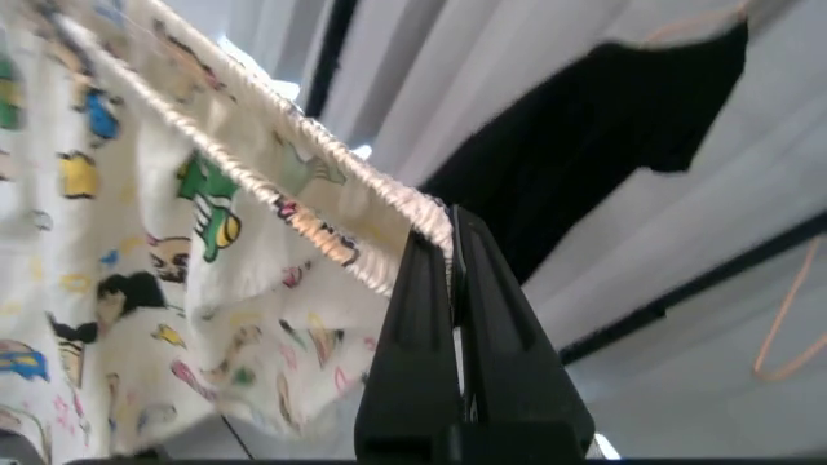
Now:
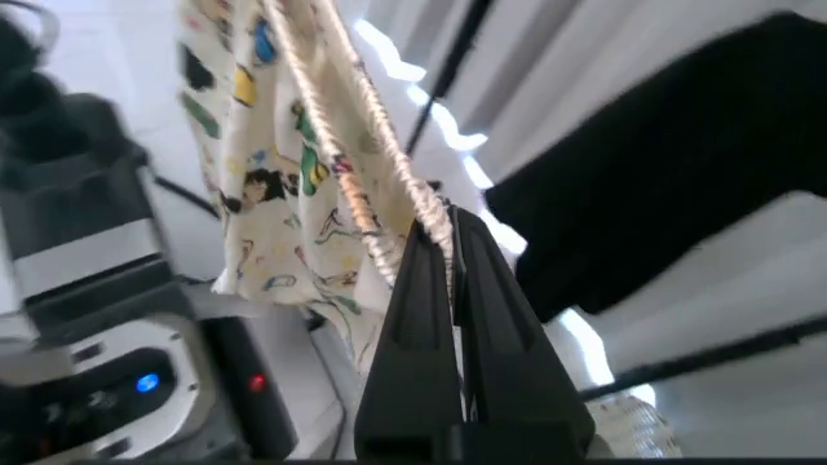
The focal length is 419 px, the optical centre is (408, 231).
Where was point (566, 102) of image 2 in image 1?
[441, 111]
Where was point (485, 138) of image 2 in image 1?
[370, 152]
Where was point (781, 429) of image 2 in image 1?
[665, 378]
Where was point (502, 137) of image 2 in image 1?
[386, 150]
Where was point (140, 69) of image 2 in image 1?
out of view
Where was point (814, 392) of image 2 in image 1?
[683, 341]
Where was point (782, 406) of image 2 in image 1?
[663, 358]
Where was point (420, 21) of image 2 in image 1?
[285, 40]
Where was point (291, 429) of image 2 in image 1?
out of view
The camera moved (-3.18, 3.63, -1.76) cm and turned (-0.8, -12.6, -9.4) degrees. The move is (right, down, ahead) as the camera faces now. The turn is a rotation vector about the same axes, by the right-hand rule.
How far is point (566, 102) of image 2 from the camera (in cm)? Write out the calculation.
In image 1: (441, 111)
Lens distortion: small
Without the rotation = (441, 111) rotated by (0.8, 12.6, 9.4) degrees = (558, 114)
Disparity in y = 114 - 102 = 12 px
Pixels from centre = 114 - 231 = -117 px
Depth = (focal length * move down - pixels from centre * move ahead) / disparity = (419 * 3.63 - (-117) * (-1.76)) / 12 = (1520.97 - 205.92) / 12 = 1315.05 / 12 = 109.6 cm
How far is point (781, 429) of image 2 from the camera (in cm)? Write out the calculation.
In image 1: (665, 378)
Lens distortion: too large to triangulate
Estimated depth: about 86.0 cm
